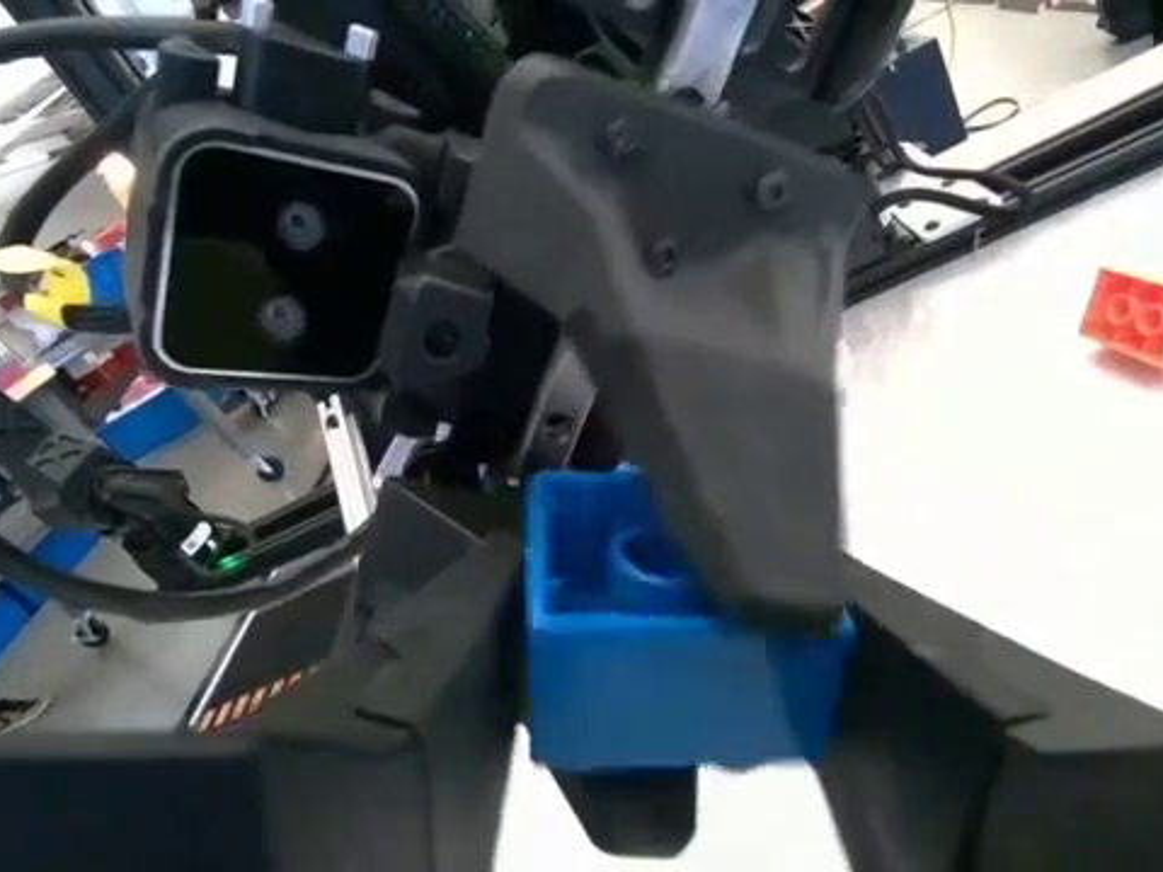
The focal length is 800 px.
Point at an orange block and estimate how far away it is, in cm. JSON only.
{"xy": [1139, 316], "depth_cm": 33.5}
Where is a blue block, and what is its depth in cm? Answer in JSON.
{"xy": [665, 691], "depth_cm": 8.2}
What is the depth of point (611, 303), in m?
0.102
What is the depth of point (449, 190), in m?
0.143
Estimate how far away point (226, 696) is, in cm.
242.8
